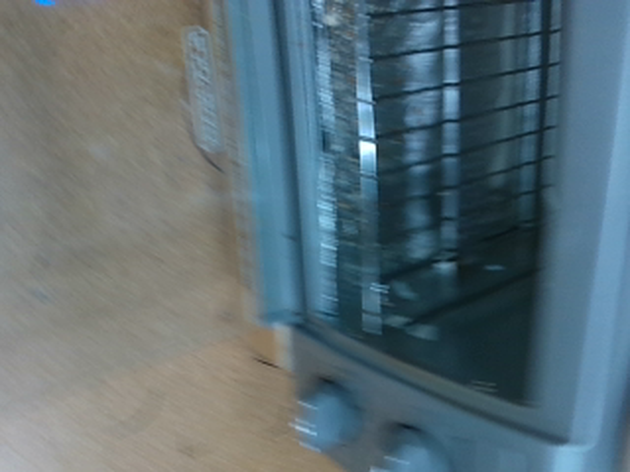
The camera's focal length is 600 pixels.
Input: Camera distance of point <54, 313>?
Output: That's 13.9 inches.
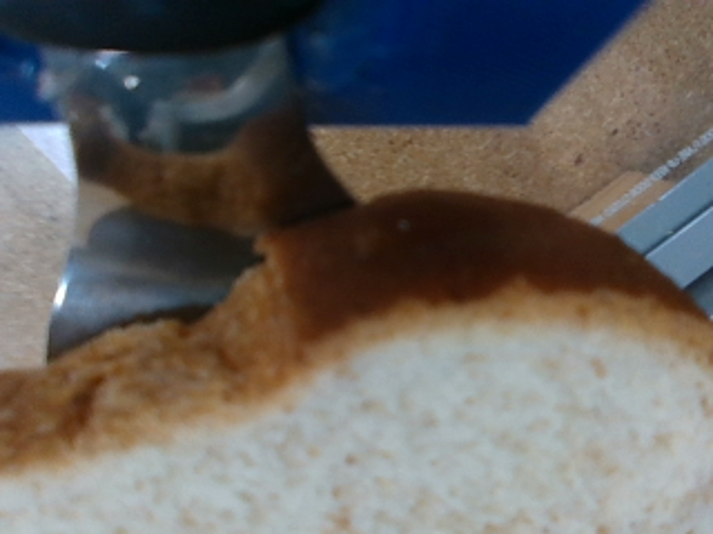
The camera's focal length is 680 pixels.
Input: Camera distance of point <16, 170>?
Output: That's 8.3 inches.
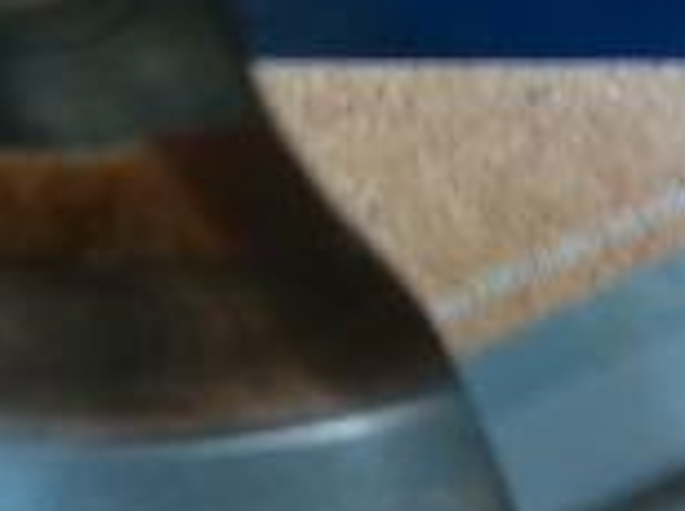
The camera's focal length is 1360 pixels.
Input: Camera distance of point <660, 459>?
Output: That's 5.7 inches.
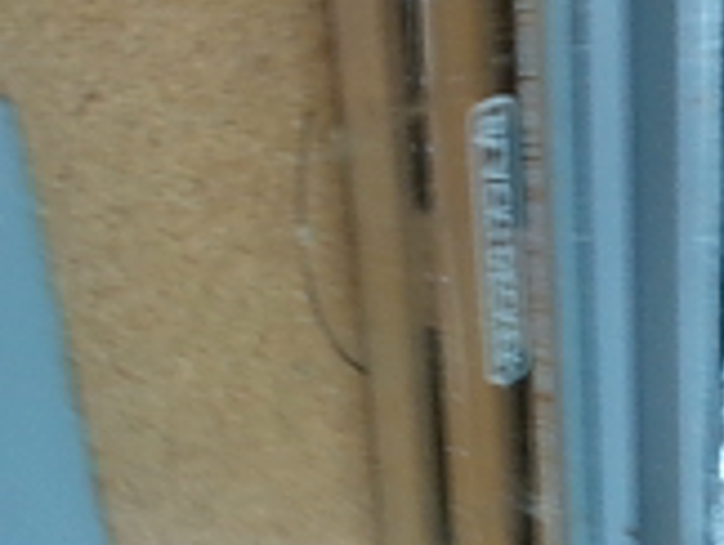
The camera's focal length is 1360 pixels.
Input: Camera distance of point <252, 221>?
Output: That's 12.2 inches.
